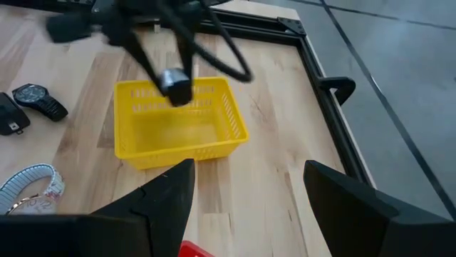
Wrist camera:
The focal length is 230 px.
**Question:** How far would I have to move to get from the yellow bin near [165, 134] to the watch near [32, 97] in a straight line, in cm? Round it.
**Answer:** Best guess: 18 centimetres.

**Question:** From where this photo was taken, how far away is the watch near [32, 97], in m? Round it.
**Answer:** It's roughly 0.30 metres from the lens.

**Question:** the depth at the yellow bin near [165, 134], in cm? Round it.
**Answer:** I'd estimate 33 centimetres.

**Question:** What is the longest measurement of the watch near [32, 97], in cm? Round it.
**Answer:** About 8 centimetres.

